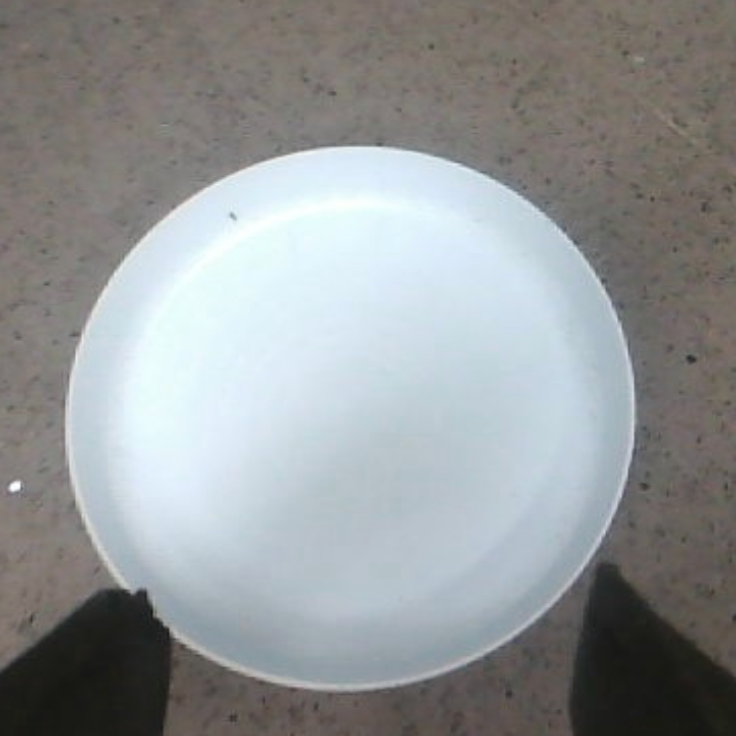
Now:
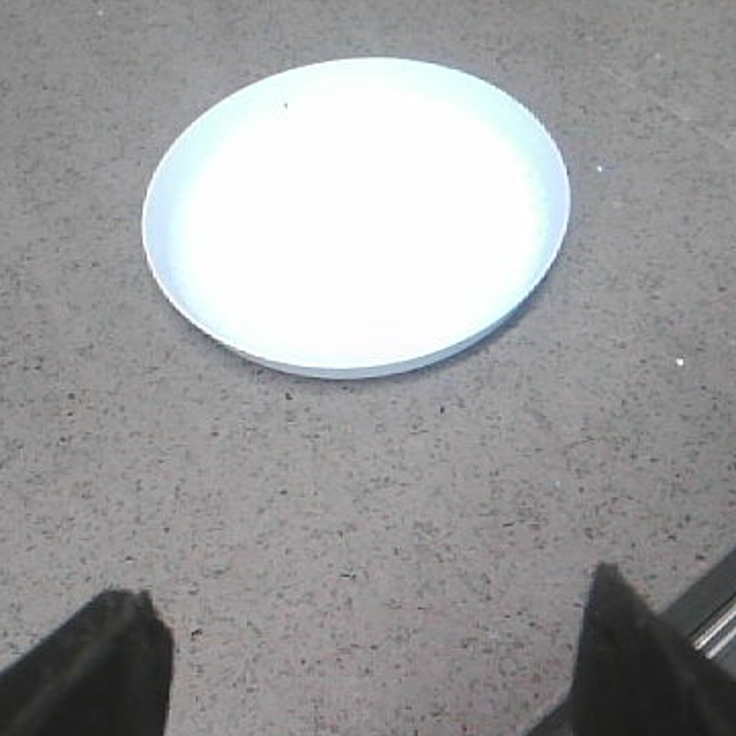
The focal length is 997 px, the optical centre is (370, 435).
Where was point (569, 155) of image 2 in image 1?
[621, 277]
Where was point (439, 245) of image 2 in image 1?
[462, 446]
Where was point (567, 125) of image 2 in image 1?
[617, 220]
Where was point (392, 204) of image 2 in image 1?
[394, 379]
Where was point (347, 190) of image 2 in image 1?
[332, 356]
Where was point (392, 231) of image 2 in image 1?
[398, 424]
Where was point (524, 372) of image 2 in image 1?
hidden
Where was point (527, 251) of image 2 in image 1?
[579, 463]
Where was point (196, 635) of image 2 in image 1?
out of view
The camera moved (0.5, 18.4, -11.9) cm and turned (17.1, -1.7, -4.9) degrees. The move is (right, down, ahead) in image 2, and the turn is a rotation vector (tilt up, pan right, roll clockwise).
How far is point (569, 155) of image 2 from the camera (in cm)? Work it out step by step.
Same point in image 1: (621, 277)
Lens distortion: small
With the camera's turn undone = (621, 277) rotated by (-17.1, 1.7, 4.9) degrees = (653, 600)
Shift in y = 600 - 155 = 445 px
Pixels from centre = 600 - 435 = 165 px
Depth = (focal length * move down - pixels from centre * move ahead) / shift = (997 * 18.4 - 165 * (-11.9)) / 445 = (18344.8 - (-1963.5)) / 445 = 20308.3 / 445 = 45.6 cm
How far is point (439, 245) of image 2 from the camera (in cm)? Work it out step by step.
Same point in image 1: (462, 446)
Lens distortion: small
With the camera's turn undone = (462, 446) rotated by (-17.1, 1.7, 4.9) degrees = (483, 764)
Shift in y = 764 - 245 = 519 px
Pixels from centre = 764 - 435 = 329 px
Depth = (focal length * move down - pixels from centre * move ahead) / shift = (997 * 18.4 - 329 * (-11.9)) / 519 = (18344.8 - (-3915.1)) / 519 = 22259.9 / 519 = 42.9 cm
